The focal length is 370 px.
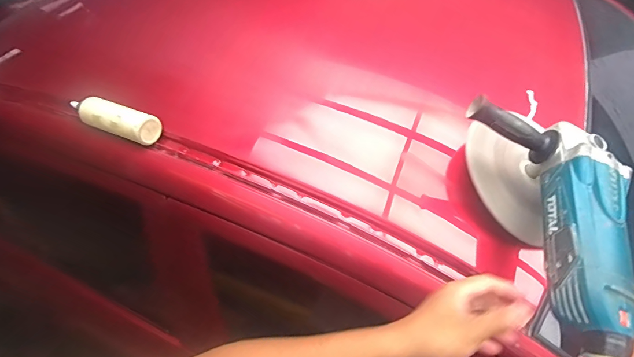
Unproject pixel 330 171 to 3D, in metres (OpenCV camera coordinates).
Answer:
(0.050, -0.025, 1.320)

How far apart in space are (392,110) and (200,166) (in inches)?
38.56

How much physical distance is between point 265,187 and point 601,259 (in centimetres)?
46.0

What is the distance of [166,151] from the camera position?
2.287 feet

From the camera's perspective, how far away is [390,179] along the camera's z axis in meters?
1.333

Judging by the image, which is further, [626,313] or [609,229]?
[609,229]

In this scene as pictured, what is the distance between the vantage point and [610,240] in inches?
15.50

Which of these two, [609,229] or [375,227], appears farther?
[375,227]

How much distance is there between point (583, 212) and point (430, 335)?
0.232 metres

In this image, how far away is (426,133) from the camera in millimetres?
1447

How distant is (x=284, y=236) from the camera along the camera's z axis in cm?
63.5

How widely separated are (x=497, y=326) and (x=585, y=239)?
0.152m

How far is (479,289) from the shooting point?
0.409 meters

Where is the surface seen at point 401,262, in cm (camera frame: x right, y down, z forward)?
(12.7, 12.6, 55.5)

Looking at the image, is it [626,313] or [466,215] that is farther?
[466,215]

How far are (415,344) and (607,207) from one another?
11.03 inches

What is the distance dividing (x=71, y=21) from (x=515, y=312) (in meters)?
1.628

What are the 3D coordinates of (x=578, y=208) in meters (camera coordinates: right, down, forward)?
(0.305, 0.035, 0.419)

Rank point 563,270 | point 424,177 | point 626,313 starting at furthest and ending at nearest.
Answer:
1. point 424,177
2. point 563,270
3. point 626,313

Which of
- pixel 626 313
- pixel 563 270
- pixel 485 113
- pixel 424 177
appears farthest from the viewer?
pixel 424 177

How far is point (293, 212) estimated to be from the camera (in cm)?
62.1

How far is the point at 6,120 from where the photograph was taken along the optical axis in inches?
46.14

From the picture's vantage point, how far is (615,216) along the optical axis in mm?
413
